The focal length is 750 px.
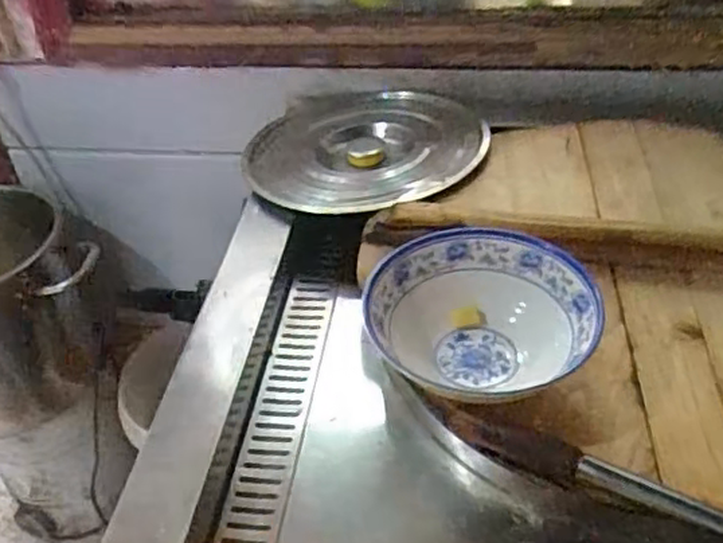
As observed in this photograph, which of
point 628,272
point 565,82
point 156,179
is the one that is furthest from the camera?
point 156,179

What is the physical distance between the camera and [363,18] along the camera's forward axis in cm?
107.1

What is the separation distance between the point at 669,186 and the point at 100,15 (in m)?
0.838

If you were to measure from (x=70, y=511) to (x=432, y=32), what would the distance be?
3.626 feet

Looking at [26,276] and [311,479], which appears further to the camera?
[26,276]

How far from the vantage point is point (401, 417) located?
2.368 ft

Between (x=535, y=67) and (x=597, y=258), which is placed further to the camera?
(x=535, y=67)

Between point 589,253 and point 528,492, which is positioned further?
point 589,253

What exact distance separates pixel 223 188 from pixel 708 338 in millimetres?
838

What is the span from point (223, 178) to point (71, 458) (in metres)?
0.590

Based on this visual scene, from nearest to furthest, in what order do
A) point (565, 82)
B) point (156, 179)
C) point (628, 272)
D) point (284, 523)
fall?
1. point (284, 523)
2. point (628, 272)
3. point (565, 82)
4. point (156, 179)

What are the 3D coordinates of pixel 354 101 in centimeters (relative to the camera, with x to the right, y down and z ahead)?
(-1.1, -24.8, 109.4)

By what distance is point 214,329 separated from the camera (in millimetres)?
741

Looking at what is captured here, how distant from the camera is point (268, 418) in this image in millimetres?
721

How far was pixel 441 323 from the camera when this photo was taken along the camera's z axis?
26.82 inches

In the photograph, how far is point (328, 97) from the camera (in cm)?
110.8

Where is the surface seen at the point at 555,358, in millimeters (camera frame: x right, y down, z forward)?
(161, 72, 624)

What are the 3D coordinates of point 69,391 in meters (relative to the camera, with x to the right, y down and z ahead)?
(-0.503, 0.207, 1.294)

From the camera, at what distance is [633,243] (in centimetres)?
75.6

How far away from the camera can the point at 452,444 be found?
0.664 meters

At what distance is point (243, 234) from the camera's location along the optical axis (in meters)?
0.872

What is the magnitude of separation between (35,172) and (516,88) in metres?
0.830

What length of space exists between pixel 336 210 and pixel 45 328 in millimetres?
611
